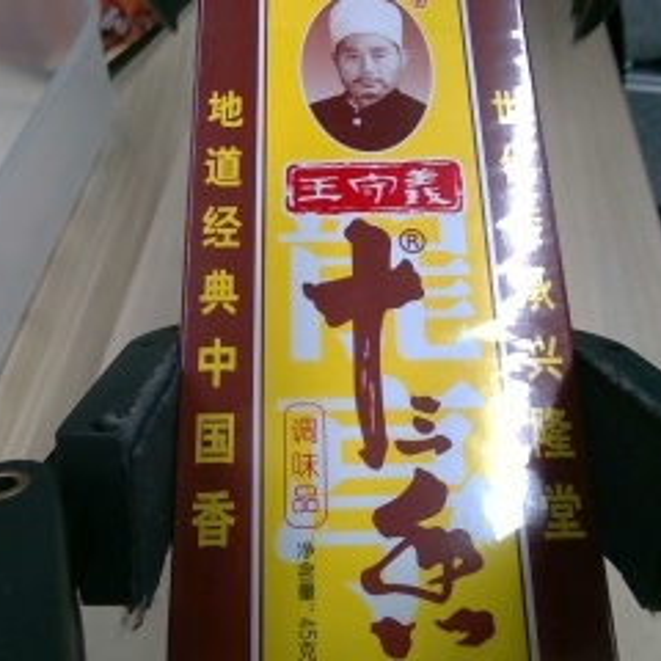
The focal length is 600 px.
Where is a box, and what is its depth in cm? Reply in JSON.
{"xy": [386, 524], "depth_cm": 7.5}
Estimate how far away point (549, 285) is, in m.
0.084
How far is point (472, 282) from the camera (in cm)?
8.4
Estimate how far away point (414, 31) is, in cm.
9.4
